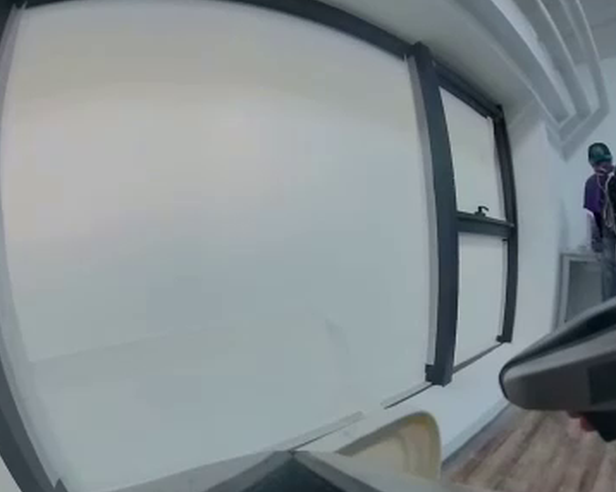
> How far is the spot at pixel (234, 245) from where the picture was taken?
75.5 cm
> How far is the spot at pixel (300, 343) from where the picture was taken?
82.5 cm
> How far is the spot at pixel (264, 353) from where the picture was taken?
75.6 cm
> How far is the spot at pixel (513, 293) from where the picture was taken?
167.4 cm
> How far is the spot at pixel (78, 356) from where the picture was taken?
49.2 cm
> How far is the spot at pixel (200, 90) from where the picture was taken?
75.3 cm
